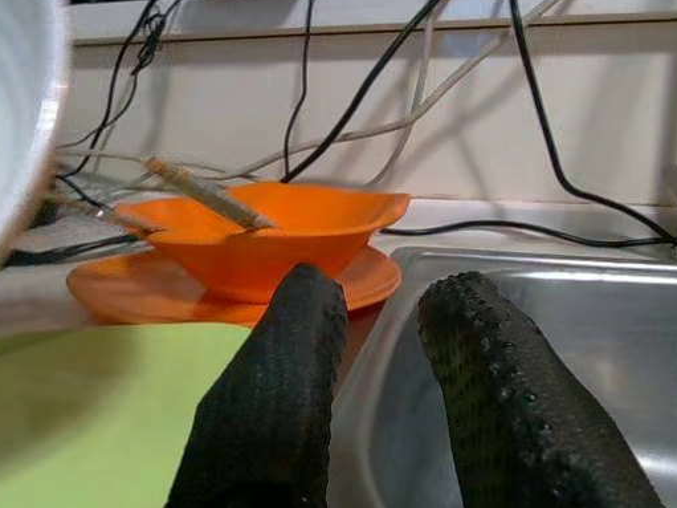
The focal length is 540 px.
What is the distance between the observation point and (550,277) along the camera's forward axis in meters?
0.431

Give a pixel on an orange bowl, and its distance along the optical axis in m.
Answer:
[260, 238], 0.291 m

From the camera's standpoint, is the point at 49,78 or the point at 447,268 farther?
the point at 447,268

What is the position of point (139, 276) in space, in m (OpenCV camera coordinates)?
(-0.146, 0.017, 0.393)

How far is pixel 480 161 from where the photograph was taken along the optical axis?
531mm

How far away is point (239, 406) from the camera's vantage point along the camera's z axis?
0.212 ft

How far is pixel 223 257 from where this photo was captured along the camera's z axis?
309 mm

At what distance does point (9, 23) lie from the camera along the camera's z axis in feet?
0.488

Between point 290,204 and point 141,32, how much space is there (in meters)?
0.275

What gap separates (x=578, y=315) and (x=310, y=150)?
11.83 inches

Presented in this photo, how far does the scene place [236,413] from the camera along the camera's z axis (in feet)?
0.210

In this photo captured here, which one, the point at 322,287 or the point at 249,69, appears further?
the point at 249,69

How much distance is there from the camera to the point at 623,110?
0.485 meters

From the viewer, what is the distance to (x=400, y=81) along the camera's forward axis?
0.531m

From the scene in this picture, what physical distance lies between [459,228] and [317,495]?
486mm

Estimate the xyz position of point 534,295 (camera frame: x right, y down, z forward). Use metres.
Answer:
(0.162, 0.034, 0.433)

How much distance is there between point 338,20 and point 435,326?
47.0 cm

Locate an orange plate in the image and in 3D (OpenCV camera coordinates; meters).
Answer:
[129,291], at (-0.144, 0.026, 0.370)

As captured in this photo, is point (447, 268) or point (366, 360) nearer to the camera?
point (366, 360)
